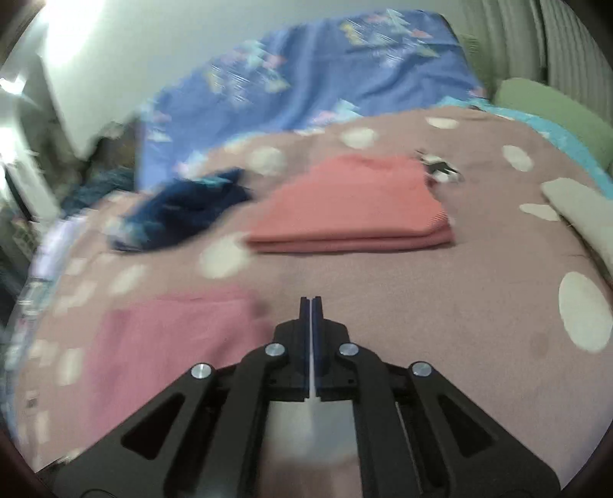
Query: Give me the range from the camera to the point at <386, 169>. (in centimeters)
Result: 32.2 centimeters
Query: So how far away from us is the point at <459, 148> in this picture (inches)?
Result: 13.0 inches
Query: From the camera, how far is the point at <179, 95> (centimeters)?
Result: 77.4 centimeters
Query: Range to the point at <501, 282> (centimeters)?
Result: 11.3 centimeters
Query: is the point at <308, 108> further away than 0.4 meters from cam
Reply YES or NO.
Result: YES
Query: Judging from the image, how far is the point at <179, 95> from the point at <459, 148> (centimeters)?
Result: 105.4 centimeters
